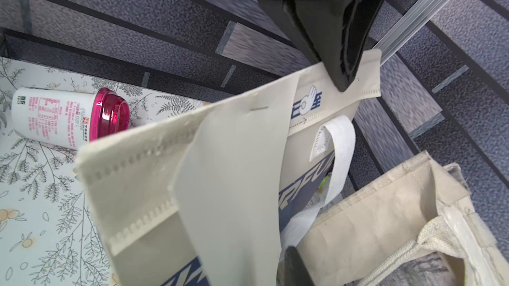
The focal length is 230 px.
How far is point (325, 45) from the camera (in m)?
0.110
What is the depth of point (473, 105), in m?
0.451
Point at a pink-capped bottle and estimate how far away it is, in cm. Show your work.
Location: (66, 118)
Endpoints: (70, 91), (70, 148)
Apparent size = 148 - 91 = 57 px
Real size: about 7.2 cm
Distance from the camera = focal length * real size / apparent size = 230 * 7.2 / 57 = 29.1 cm
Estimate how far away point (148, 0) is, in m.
0.387
